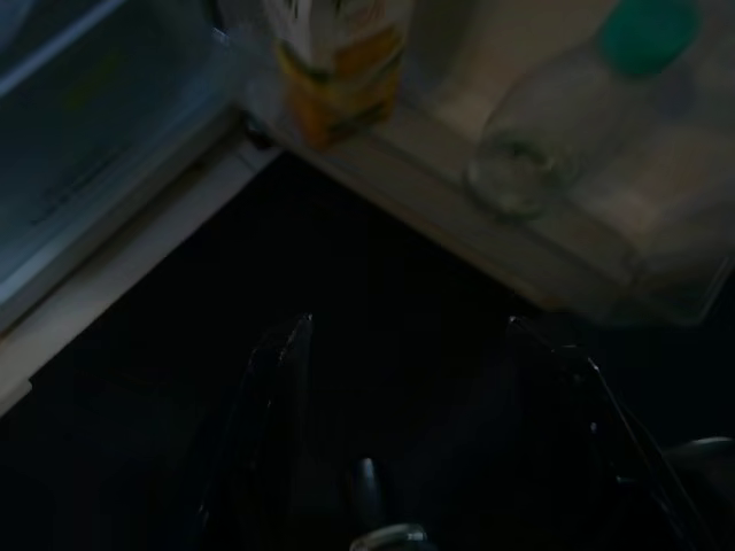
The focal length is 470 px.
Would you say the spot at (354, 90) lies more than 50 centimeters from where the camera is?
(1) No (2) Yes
1
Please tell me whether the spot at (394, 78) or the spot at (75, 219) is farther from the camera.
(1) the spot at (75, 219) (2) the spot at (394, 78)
1
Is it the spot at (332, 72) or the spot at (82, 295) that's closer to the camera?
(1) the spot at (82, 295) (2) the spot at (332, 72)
2
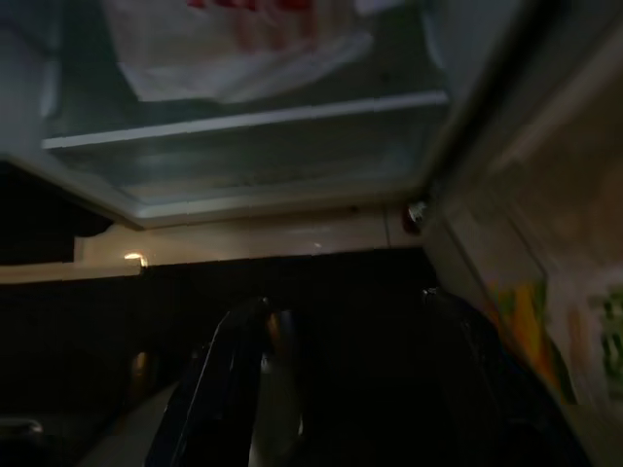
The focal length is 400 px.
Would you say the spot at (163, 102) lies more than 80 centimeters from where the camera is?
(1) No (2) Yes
1
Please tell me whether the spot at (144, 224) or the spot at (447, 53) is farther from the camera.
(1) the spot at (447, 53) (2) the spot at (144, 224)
2
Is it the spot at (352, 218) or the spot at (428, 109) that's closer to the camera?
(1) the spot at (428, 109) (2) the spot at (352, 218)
1
